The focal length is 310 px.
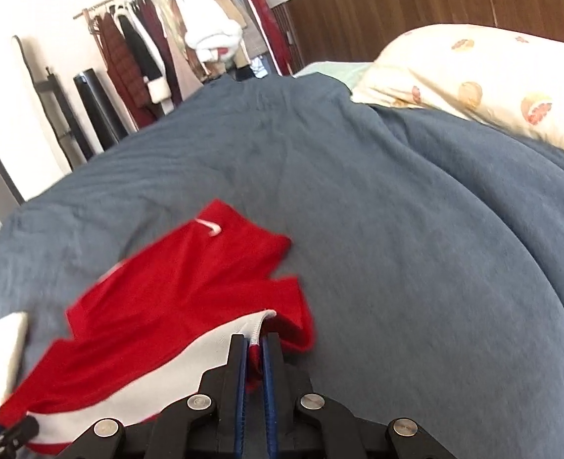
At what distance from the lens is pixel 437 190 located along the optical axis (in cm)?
31.1

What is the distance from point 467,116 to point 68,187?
135.6 centimetres

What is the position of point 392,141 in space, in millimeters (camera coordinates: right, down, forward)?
(162, -130, 411)

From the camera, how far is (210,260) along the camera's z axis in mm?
358

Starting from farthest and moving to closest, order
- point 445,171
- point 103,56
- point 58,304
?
point 103,56
point 58,304
point 445,171

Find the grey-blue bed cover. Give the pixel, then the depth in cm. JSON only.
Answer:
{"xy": [422, 265], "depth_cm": 24.3}

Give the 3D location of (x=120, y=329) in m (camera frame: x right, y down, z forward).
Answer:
(-0.176, 0.107, 0.285)

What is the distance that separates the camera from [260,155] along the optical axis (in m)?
0.575

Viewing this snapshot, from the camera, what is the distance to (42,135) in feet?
4.859

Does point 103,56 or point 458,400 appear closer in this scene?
point 458,400

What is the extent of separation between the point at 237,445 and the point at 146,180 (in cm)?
75.0

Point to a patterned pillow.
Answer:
[511, 85]

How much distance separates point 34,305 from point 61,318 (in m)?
0.126

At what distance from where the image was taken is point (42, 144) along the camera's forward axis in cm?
150.9

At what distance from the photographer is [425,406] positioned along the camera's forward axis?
15.1cm

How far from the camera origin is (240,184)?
51.3 cm

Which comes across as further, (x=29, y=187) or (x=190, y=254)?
(x=29, y=187)

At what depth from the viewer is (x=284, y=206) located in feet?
1.345

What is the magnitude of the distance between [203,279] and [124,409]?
17.4 cm
